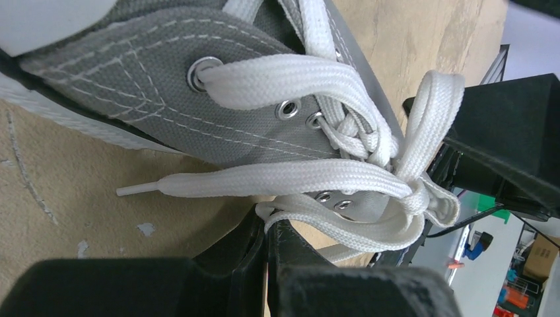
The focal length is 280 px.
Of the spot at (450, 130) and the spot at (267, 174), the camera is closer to the spot at (267, 174).
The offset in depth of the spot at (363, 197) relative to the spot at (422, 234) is -28 cm.
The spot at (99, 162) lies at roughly 9 cm from the camera.
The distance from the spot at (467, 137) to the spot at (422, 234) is 35 cm.
